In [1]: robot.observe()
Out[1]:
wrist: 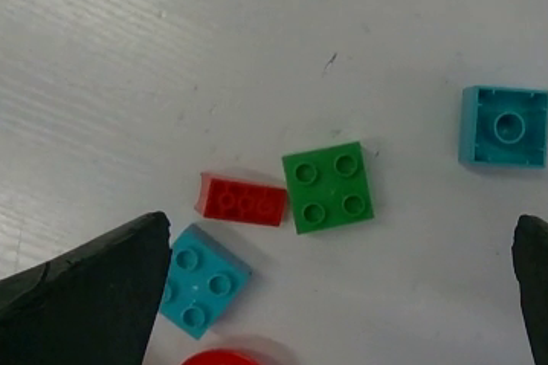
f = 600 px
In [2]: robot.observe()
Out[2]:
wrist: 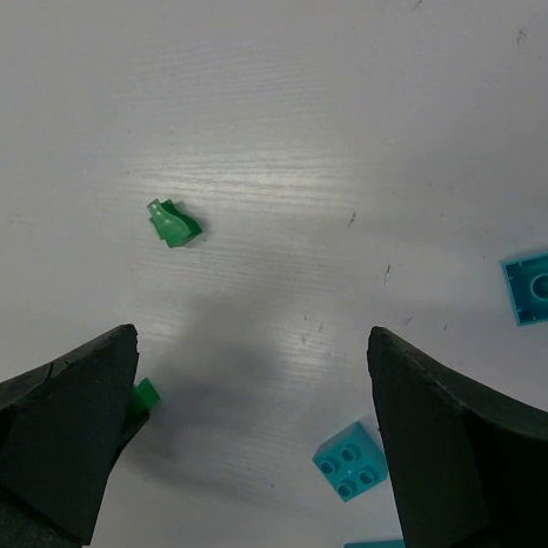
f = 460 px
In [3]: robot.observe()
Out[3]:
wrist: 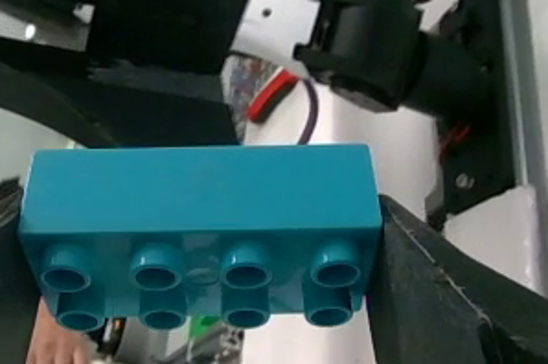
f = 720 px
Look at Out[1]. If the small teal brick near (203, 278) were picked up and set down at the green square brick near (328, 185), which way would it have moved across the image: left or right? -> Right.
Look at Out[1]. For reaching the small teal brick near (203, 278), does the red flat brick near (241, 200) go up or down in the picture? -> Down.
